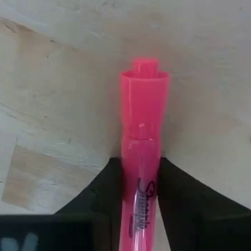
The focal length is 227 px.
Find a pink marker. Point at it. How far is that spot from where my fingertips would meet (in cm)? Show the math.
Where the fingertips would meet: at (139, 165), depth ≈ 10.9 cm
Pink marker: at (141, 132), depth ≈ 8.4 cm
Forward = object depth - fingertip depth = 8.4 - 10.9 = -2.5 cm
Right of the fingertips ≈ -0.1 cm
Down from the fingertips ≈ -1.6 cm
Distance = √(forward² + right² + down²) = √((-2.5)² + (-0.1)² + (-1.6)²) = 3.0 cm
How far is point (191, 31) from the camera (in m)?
0.08
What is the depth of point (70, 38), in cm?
8.4
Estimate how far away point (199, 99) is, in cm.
9.2
